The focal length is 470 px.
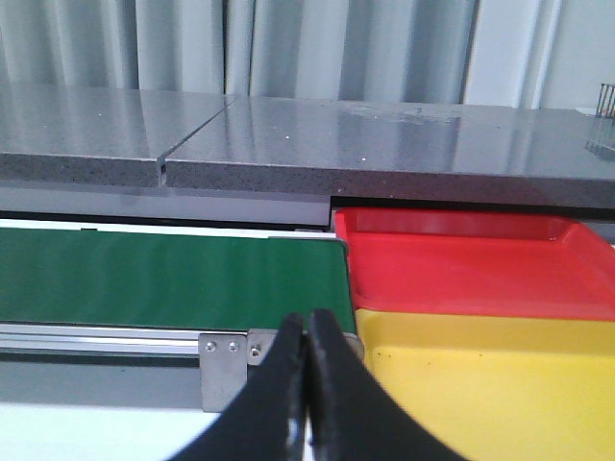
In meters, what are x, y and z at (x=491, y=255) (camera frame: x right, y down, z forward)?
(0.235, 0.046, 0.598)

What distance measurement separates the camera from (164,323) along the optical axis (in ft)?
1.090

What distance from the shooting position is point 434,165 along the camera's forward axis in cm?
63.6

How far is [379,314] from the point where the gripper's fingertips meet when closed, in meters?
0.314

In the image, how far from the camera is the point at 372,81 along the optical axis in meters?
1.230

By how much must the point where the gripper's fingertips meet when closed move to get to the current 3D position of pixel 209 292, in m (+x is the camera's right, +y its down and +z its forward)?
(-0.078, 0.026, 0.255)

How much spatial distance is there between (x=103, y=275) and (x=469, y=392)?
0.308 metres

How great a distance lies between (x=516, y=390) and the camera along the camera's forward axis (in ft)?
1.237

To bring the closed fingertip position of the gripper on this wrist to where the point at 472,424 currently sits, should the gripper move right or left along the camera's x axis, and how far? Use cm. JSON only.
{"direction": "right", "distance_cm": 11.8}

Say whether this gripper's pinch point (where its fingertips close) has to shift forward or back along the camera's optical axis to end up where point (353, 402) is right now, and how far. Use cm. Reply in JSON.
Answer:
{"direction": "back", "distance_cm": 4.2}

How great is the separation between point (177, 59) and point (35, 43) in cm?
37.9

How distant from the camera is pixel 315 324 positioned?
104 millimetres

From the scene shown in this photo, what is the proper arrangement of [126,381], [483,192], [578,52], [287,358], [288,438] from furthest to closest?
[578,52] → [483,192] → [126,381] → [287,358] → [288,438]

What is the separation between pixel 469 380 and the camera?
385 millimetres

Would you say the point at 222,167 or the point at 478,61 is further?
the point at 478,61

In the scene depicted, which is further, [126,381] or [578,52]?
[578,52]

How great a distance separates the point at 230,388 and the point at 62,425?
11.8 centimetres

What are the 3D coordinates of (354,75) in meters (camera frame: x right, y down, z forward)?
(0.127, -0.369, 1.217)

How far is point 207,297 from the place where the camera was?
0.366 meters

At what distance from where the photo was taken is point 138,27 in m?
1.151

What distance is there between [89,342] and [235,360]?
0.101m

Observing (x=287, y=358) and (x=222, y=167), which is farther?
(x=222, y=167)

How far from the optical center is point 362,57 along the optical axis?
3.968ft

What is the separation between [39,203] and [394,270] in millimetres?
487

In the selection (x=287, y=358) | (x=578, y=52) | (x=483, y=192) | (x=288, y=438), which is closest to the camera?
(x=288, y=438)

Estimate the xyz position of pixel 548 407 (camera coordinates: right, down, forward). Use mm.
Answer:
(184, 142, 360)

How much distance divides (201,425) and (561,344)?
1.022 feet
